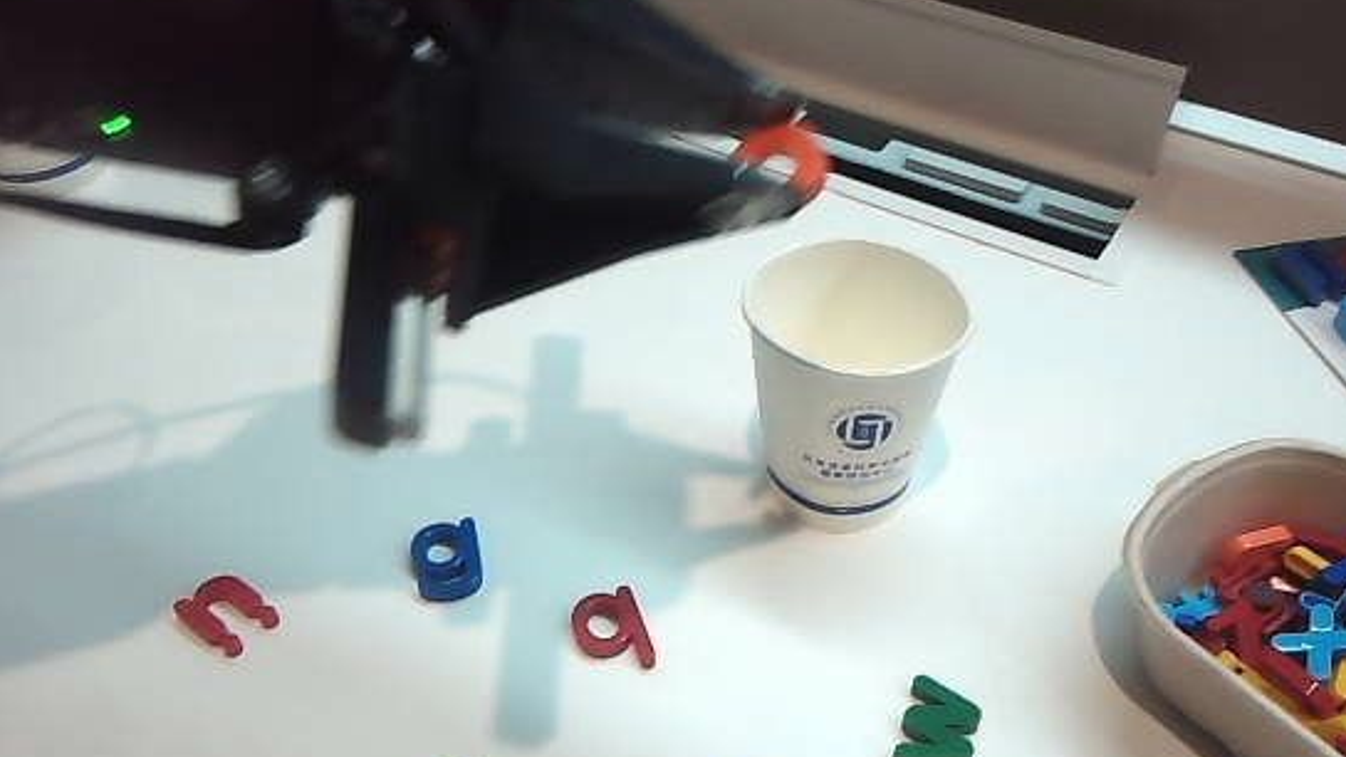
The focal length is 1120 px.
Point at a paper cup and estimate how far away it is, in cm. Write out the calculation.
Position in the image: (859, 322)
Endpoints: (782, 502), (882, 246)
Apparent size = sqrt((882 - 782)^2 + (502 - 246)^2) = 275 px
Real size: about 9.8 cm
Depth = focal length * real size / apparent size = 1120 * 9.8 / 275 = 39.9 cm
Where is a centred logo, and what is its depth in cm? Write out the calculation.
Position in the image: (859, 429)
Endpoints: (832, 429), (894, 429)
Apparent size = 894 - 832 = 62 px
Real size: about 2.0 cm
Depth = focal length * real size / apparent size = 1120 * 2.0 / 62 = 36.1 cm
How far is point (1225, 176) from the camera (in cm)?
58.3
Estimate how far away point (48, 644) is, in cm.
36.5
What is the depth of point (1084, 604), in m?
0.39
